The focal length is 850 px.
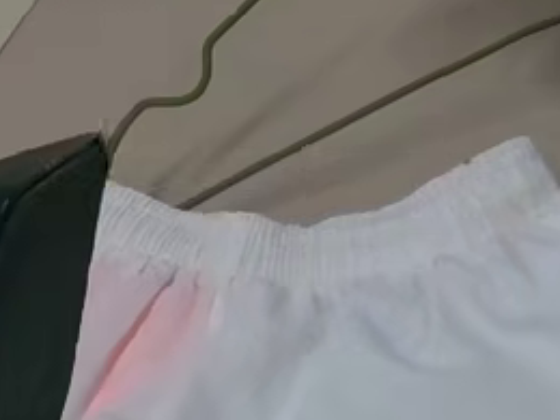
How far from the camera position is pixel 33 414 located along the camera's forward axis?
82 millimetres

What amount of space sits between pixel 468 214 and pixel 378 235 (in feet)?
0.119

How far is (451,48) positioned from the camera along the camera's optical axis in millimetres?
436

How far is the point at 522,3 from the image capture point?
450 mm

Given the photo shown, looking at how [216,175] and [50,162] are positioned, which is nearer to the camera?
[50,162]

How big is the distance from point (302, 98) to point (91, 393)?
0.627 ft

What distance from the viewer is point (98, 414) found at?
11.89 inches

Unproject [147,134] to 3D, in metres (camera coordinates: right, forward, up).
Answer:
(-0.069, 0.442, 0.040)

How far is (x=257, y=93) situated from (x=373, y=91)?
0.208ft

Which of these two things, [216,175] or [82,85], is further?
[82,85]

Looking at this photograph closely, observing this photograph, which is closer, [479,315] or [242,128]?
[479,315]

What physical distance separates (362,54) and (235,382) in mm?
214

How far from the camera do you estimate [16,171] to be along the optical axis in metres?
0.087

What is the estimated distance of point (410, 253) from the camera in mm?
326

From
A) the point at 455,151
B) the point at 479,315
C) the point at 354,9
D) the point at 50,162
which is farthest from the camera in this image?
the point at 354,9

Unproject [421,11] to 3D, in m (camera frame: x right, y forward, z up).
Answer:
(0.079, 0.467, 0.112)

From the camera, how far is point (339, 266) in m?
0.331

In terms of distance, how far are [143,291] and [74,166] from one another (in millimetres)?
252

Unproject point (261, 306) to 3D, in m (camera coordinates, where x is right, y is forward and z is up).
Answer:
(-0.007, 0.324, -0.036)

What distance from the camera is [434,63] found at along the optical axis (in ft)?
1.404

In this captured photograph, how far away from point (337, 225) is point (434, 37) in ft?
0.494

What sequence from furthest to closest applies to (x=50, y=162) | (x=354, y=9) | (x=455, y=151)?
(x=354, y=9)
(x=455, y=151)
(x=50, y=162)

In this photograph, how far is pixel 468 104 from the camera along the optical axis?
1.305ft
